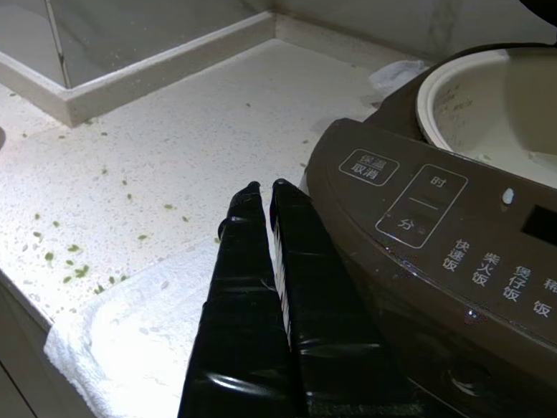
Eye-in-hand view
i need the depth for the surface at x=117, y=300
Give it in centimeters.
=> 36.4 centimeters
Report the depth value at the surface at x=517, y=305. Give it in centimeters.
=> 15.2 centimeters
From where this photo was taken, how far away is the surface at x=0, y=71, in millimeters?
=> 619 millimeters
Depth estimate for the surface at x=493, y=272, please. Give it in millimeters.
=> 160 millimeters
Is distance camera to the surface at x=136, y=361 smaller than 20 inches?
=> yes
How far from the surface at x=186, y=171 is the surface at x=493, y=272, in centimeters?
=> 39.6 centimeters
